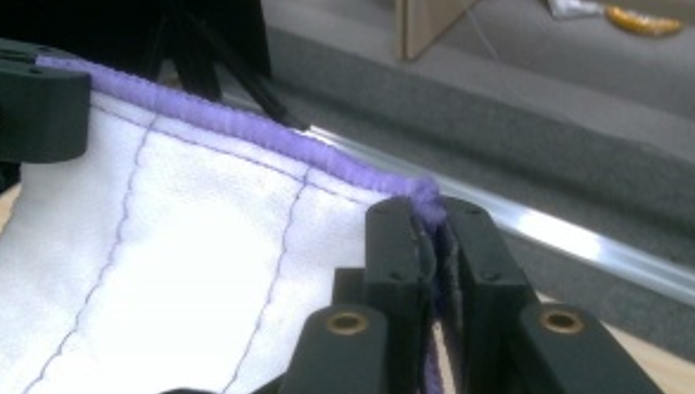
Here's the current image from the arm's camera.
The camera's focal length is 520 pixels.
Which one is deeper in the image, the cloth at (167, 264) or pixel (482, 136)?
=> pixel (482, 136)
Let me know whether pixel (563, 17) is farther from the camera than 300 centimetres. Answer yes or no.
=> no
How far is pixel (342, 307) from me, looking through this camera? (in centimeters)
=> about 7 centimetres
